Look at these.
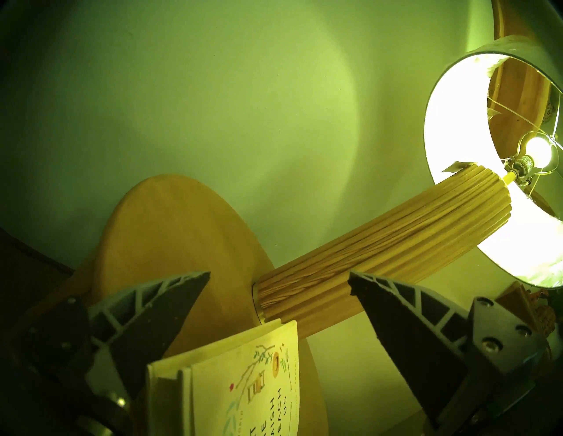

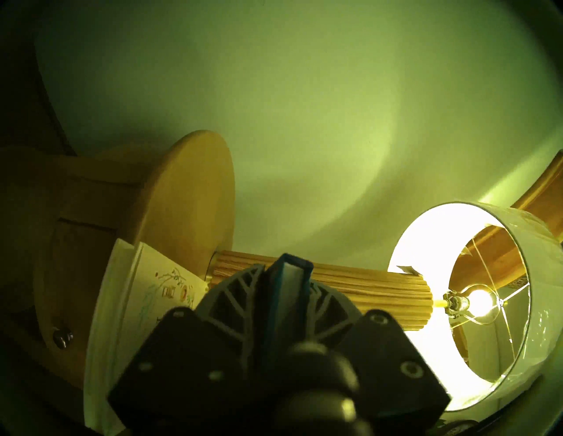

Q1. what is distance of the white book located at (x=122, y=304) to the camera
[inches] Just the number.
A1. 4

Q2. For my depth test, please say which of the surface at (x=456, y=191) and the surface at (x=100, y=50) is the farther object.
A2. surface at (x=456, y=191)

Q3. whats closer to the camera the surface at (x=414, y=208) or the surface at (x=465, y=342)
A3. surface at (x=414, y=208)

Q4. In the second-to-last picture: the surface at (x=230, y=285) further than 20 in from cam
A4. No.

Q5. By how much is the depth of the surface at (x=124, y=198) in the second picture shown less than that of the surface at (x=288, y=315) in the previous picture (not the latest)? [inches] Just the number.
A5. 4

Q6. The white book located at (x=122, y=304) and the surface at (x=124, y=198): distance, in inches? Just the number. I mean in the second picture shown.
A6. 4

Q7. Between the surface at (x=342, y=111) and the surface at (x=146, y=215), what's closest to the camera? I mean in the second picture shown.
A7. surface at (x=146, y=215)

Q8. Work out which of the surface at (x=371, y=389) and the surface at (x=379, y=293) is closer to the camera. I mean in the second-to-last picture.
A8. surface at (x=379, y=293)

